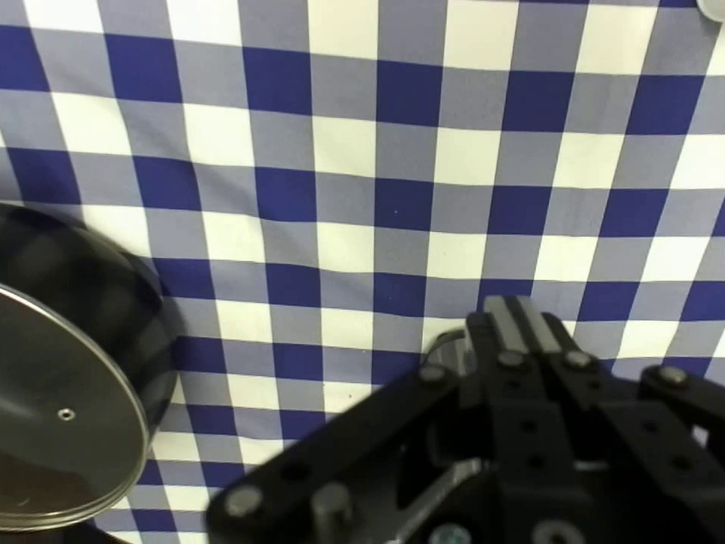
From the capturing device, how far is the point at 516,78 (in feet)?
1.188

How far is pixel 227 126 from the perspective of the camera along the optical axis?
0.395 meters

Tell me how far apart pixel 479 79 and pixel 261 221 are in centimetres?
19.2

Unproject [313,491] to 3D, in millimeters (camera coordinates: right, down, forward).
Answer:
(-8, 34, 87)

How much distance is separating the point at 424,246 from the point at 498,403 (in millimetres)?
333

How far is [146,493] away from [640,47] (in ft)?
2.040

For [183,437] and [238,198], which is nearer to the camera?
[238,198]

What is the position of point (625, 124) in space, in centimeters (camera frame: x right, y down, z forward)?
(18.3, -10.3, 37.2)

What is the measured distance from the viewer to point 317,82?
0.374 m

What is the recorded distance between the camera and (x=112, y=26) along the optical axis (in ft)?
1.202

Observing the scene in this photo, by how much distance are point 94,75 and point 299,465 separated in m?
0.373

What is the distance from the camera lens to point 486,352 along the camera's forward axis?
0.139 meters

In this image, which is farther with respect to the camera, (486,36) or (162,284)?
(162,284)

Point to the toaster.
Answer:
[451, 350]

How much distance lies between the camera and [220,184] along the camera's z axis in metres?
0.418

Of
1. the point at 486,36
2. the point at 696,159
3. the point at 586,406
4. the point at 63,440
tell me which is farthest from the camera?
the point at 63,440

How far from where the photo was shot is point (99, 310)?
0.392 m

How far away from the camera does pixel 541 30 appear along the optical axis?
0.346m
